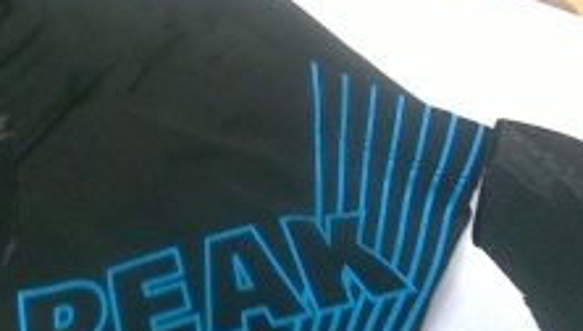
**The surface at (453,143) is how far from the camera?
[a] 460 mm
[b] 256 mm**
[b]

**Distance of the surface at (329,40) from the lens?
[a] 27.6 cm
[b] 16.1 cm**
[a]

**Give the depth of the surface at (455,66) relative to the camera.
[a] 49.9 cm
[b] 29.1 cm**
[b]

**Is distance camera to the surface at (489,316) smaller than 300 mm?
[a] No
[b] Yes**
[b]

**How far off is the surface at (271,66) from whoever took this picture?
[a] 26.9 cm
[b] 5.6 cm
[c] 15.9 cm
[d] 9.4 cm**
[a]

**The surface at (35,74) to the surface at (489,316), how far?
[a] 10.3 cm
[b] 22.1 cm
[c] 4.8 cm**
[b]

